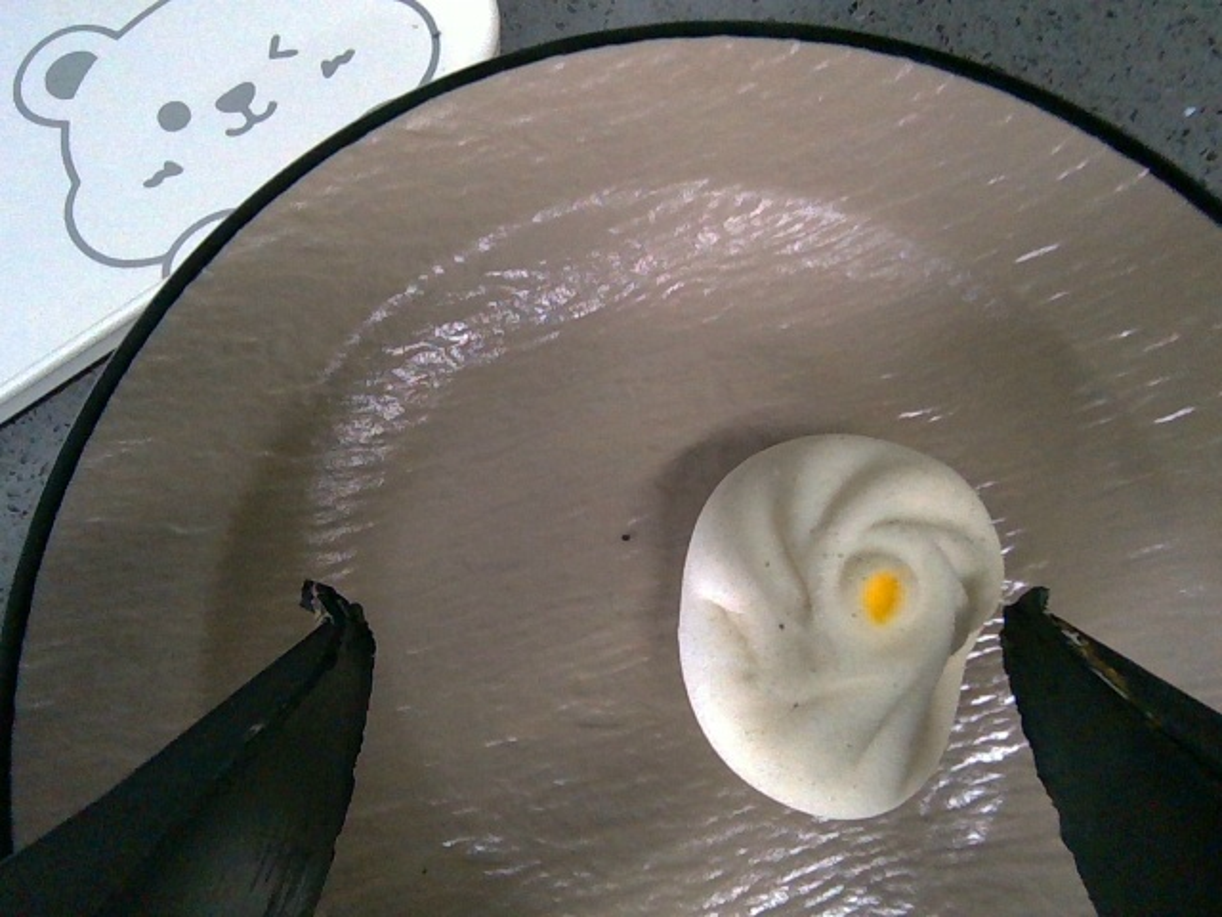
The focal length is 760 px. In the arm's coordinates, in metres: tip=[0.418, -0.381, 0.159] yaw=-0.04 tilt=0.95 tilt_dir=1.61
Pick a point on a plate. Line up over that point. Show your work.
Plate: at (464, 371)
Going straight down, the gripper lands at: (676, 648)
Gap right in the image ≈ -0.039 m
Gap up in the image ≈ 0.054 m
Image right, in the arm's axes = (cos(yaw), sin(yaw)) = (cos(-0.04), sin(-0.04)) = (0.999, -0.040)
Image up, in the arm's axes = (-sin(yaw), cos(yaw)) = (0.040, 0.999)
Move = gap right * image right + gap up * image up = -0.039 * (0.999, -0.040) + 0.054 * (0.040, 0.999) = (-0.037, 0.056) m
Target = tip + move = (0.418, -0.381) + (-0.037, 0.056) = (0.381, -0.325) m
Distance to move = sqrt((-0.037)^2 + 0.056^2) = 0.067 m
Lined up before the move (within 0.02 m)? 0.067 >= 0.02, so no
